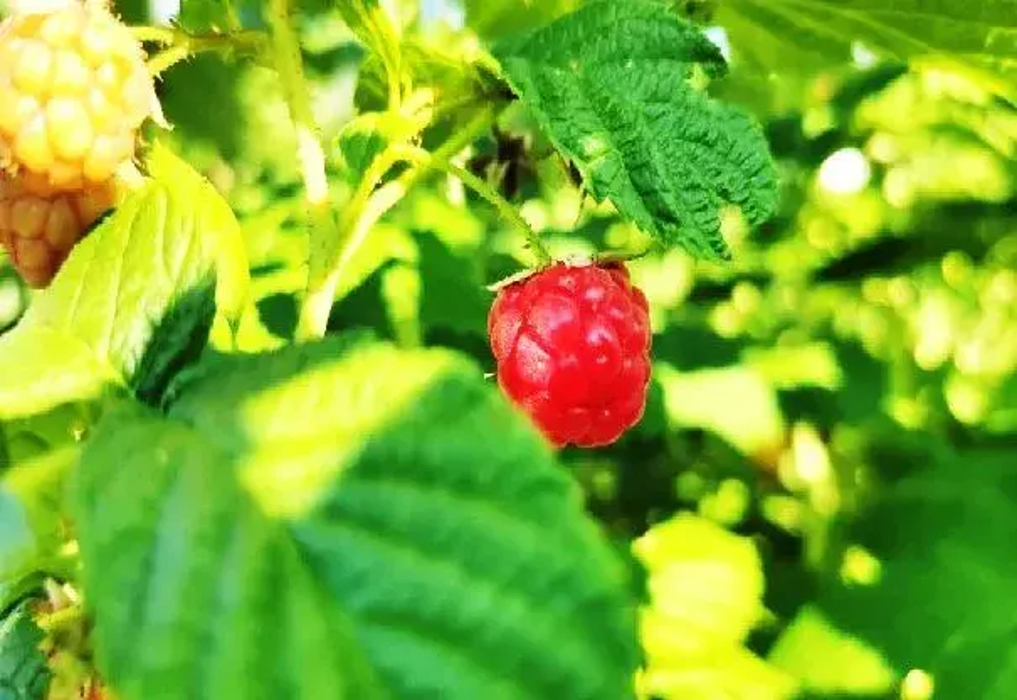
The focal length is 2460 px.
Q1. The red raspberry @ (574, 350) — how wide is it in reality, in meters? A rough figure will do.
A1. I'd put it at 0.02 meters.

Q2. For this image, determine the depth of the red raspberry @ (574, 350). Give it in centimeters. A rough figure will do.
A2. Approximately 28 centimeters.

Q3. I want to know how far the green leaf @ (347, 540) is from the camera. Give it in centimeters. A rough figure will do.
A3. About 21 centimeters from the camera.

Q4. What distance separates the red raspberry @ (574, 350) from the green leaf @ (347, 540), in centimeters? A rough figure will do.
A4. The distance is about 7 centimeters.

